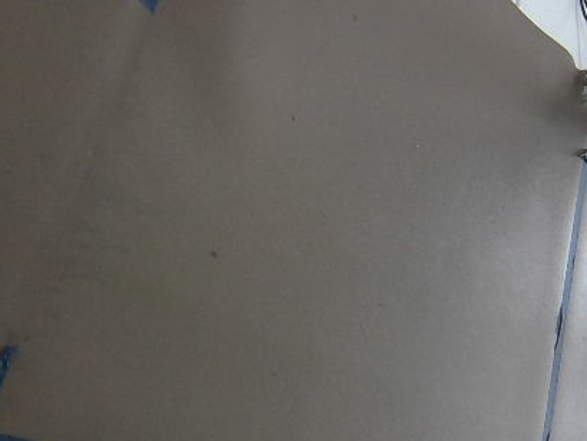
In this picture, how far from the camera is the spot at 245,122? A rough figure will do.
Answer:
Approximately 35 cm
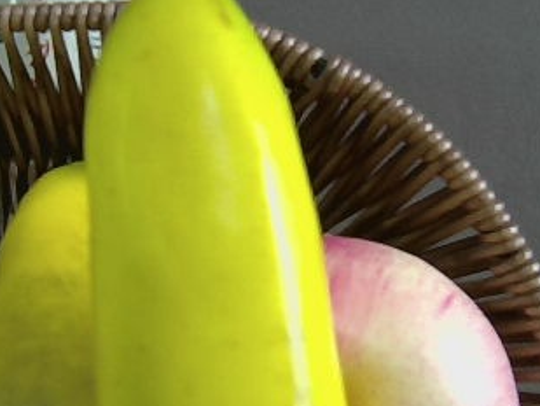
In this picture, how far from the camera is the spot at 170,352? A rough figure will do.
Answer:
Approximately 11 cm
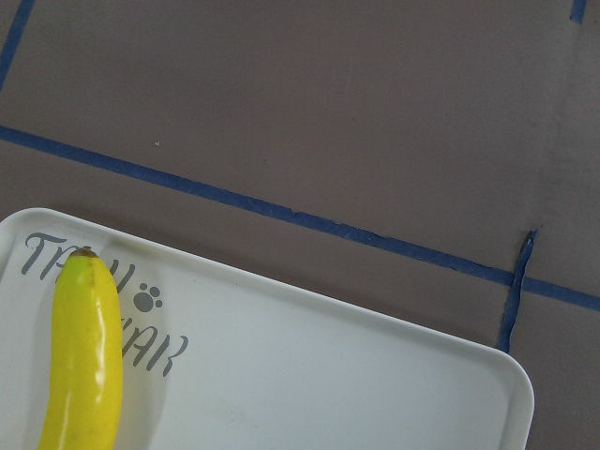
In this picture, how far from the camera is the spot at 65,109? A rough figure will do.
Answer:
Approximately 32 cm
